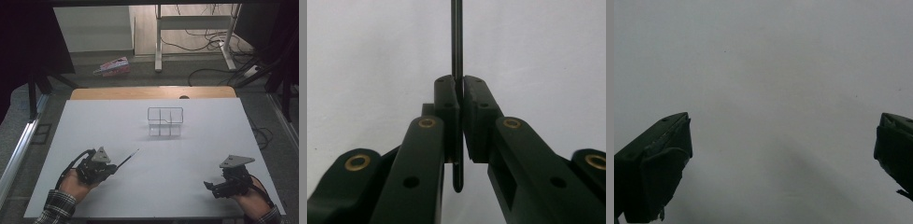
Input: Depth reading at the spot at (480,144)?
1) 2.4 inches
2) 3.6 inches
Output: 2)
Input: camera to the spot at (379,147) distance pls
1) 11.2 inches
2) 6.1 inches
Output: 2)
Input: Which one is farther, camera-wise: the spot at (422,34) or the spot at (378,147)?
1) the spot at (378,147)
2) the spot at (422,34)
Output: 2)
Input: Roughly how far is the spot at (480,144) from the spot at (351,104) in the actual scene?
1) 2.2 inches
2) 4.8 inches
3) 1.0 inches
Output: 2)
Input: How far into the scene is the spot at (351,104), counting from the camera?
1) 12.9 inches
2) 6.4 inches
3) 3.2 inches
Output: 2)
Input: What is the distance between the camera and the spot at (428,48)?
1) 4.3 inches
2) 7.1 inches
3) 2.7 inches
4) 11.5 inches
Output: 2)
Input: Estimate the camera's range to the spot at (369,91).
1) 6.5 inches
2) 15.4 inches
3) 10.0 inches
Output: 1)
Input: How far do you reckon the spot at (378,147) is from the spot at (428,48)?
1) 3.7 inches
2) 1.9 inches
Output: 1)
